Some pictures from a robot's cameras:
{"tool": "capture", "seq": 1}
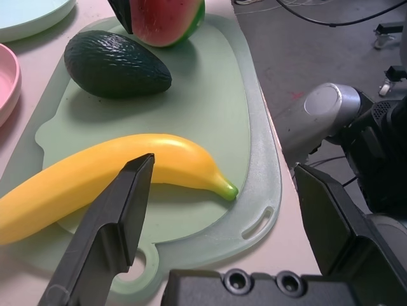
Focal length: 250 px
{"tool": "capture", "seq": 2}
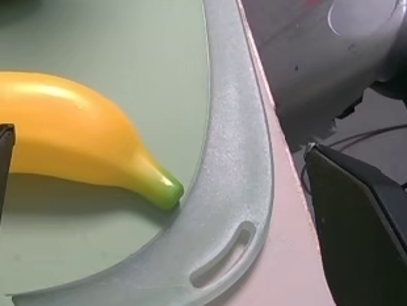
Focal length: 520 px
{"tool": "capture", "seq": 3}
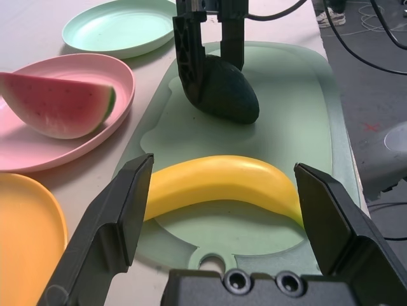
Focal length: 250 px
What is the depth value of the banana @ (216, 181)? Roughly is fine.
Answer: 195 mm.
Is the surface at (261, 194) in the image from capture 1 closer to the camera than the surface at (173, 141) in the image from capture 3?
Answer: Yes.
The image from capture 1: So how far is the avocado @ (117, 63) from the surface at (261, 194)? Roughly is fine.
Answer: 162 mm.
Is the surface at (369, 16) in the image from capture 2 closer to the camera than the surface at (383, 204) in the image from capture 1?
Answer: No.
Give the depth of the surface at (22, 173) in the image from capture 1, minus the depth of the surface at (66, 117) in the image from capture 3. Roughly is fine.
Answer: -46 mm.
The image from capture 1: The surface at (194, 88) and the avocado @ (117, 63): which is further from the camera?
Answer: The surface at (194, 88).
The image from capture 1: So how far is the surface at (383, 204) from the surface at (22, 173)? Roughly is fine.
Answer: 430 mm.
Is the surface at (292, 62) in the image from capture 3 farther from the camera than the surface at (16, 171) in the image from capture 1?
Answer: Yes.
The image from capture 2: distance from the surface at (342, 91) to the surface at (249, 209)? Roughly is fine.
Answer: 323 mm.
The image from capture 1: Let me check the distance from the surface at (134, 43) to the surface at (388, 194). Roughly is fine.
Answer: 371 mm.
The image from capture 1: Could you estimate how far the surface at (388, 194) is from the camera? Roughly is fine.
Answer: 339 mm.
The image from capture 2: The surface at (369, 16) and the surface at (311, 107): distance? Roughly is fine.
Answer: 99 mm.
